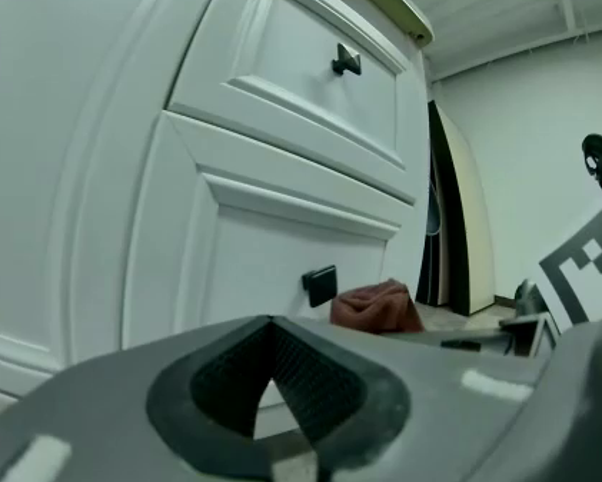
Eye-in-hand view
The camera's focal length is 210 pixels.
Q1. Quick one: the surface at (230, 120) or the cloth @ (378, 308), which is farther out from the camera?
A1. The cloth @ (378, 308).

